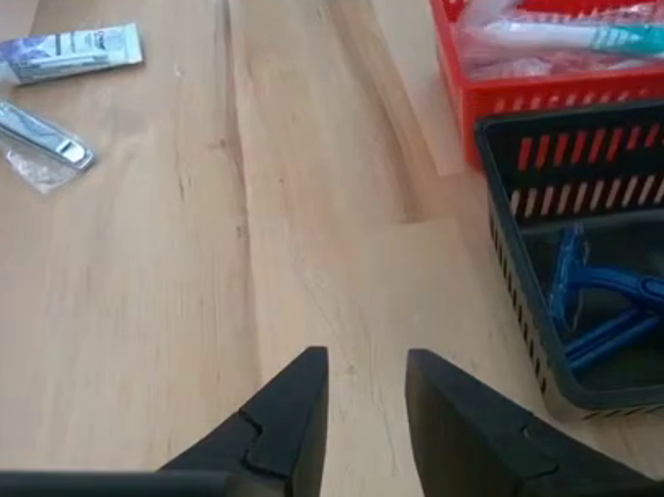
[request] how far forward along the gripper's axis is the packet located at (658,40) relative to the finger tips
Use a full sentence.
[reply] For the fingertips to be even with the packet located at (658,40), the arm must advance 12.3 centimeters.
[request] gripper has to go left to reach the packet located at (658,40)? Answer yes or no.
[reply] No.
